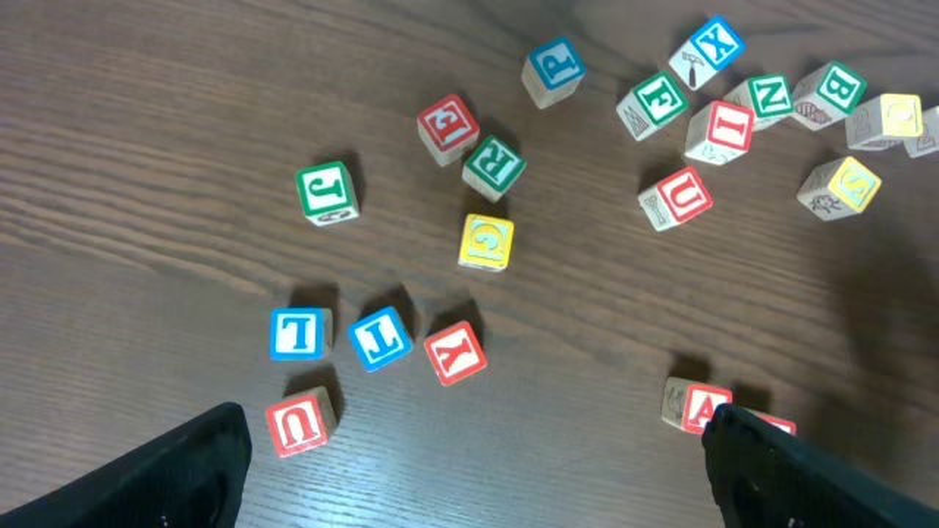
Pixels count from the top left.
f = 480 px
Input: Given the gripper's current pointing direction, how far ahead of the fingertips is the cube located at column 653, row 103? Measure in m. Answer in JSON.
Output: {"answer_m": 0.255}
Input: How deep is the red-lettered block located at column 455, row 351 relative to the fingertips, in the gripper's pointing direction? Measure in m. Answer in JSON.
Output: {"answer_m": 0.164}
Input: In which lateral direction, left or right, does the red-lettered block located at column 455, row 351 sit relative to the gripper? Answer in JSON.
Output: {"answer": "left"}
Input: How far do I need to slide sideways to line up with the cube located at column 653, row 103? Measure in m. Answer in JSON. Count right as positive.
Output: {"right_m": 0.118}
